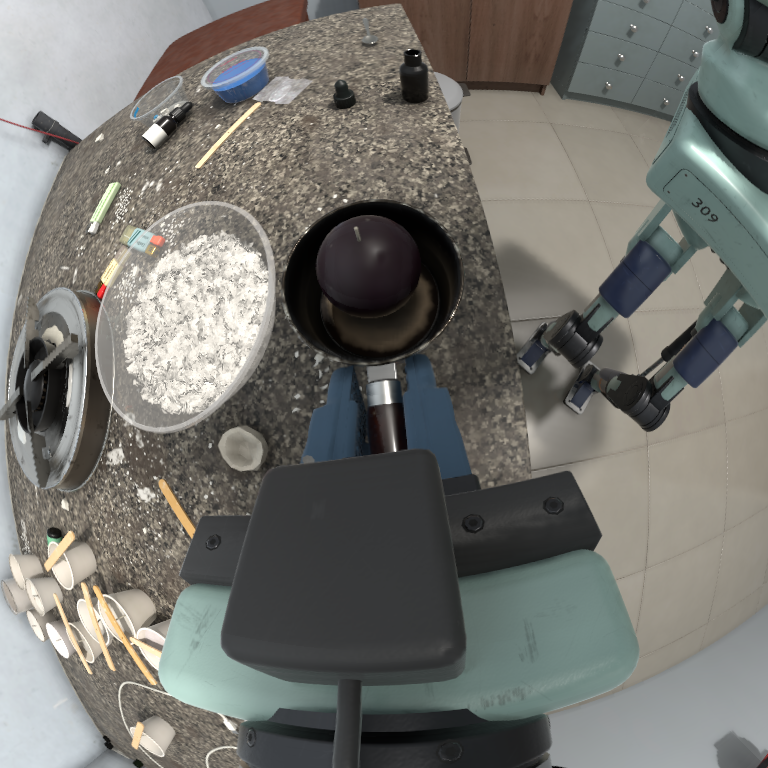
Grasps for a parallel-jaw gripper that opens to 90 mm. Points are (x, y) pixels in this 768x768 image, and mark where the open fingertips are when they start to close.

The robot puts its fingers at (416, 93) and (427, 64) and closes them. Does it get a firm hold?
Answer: Yes

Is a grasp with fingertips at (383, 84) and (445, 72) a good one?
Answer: Yes

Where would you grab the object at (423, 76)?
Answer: [[389, 79], [439, 77]]

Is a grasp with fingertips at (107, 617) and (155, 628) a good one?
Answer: No

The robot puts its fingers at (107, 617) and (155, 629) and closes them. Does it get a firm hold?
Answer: No

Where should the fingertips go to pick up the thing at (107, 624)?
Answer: [[109, 569], [133, 637]]

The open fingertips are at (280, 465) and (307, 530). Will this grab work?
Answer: No

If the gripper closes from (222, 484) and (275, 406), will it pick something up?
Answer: Yes

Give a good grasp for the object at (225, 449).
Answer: [[243, 412], [253, 484]]

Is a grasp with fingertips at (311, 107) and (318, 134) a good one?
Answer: No

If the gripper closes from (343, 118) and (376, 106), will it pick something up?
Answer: No

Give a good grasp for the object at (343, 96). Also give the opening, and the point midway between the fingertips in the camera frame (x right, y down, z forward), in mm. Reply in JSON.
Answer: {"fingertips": [[328, 104], [362, 95]], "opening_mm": 37, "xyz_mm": [-41, -297, 266]}

